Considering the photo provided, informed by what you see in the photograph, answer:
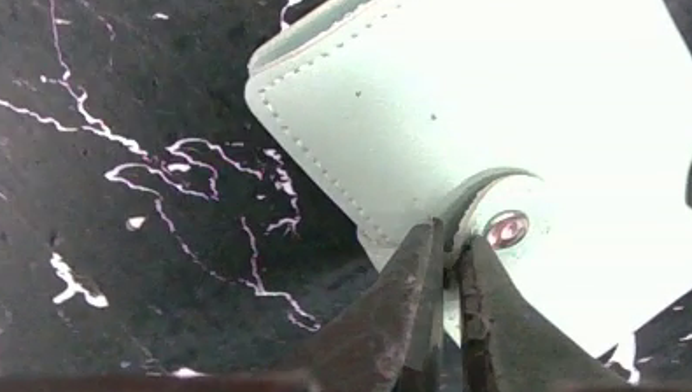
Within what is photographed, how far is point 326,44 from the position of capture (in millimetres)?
136

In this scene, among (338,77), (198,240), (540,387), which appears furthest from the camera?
(198,240)

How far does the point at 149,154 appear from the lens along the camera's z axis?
156 mm

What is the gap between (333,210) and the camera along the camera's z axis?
0.168 m

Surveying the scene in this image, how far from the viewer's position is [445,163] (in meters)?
0.149

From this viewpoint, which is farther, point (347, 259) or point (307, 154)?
point (347, 259)

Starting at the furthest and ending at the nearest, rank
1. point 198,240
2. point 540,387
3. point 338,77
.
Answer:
1. point 198,240
2. point 338,77
3. point 540,387

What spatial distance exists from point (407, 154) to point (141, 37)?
54 mm

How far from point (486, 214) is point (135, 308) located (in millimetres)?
80

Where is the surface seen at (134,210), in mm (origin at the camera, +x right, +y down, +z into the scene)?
(-42, 3, 162)

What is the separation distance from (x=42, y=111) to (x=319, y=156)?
0.052m

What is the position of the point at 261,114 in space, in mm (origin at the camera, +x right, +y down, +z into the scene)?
(-15, -15, 143)

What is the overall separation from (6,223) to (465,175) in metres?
0.091

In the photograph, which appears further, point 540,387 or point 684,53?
point 684,53

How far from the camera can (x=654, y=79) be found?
14.4 centimetres

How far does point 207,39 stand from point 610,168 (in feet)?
0.278

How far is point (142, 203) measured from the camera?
6.37 inches

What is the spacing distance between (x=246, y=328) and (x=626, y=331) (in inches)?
3.52

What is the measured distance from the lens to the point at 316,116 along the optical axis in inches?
5.61

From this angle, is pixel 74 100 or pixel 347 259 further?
pixel 347 259

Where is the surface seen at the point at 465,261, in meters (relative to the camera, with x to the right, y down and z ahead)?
(0.021, 0.012, 0.134)

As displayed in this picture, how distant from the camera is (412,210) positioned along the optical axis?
15.3cm

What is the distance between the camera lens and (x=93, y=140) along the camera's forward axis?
6.04 inches
